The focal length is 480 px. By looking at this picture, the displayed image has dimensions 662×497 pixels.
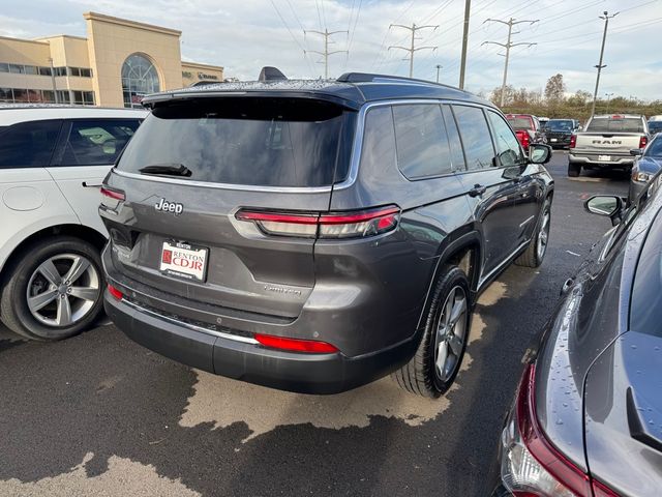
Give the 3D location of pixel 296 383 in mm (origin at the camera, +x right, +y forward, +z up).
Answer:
(-160, 2230, -625)

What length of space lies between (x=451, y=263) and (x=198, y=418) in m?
1.79

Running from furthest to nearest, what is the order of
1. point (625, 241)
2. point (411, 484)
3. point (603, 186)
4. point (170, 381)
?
point (603, 186) → point (170, 381) → point (411, 484) → point (625, 241)

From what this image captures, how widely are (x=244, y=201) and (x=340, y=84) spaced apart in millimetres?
818

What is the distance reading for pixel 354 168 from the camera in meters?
2.17

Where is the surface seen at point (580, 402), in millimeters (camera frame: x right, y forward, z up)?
(613, 1183, -377)

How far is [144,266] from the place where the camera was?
2.62 meters

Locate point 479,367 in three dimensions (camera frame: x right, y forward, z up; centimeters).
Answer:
(106, 343, -84)

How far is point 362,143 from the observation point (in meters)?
2.25

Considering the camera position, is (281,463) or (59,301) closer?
(281,463)

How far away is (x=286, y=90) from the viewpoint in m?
2.29

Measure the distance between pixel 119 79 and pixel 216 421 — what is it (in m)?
56.9

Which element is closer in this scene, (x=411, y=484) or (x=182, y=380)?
(x=411, y=484)

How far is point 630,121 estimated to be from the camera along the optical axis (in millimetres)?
14750

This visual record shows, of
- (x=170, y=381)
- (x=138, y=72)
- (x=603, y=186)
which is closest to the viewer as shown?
(x=170, y=381)

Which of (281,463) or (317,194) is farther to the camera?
(281,463)

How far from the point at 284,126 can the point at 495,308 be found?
10.1 feet

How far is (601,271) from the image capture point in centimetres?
186

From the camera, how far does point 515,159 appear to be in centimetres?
445

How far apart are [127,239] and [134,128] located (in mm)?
2225

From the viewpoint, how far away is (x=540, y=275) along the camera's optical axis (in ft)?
18.0

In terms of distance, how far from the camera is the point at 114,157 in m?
4.17

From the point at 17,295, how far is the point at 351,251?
9.18ft
